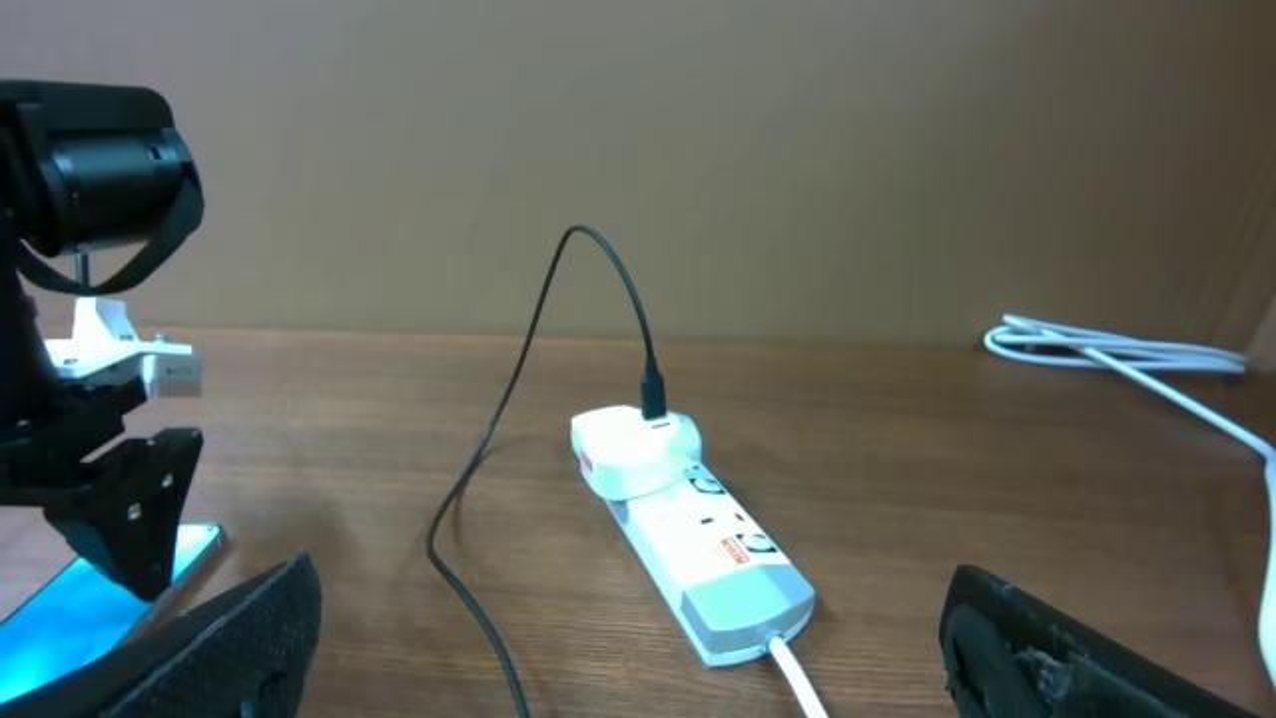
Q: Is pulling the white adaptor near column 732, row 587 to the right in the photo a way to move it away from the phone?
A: Yes
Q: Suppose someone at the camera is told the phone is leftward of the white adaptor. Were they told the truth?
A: Yes
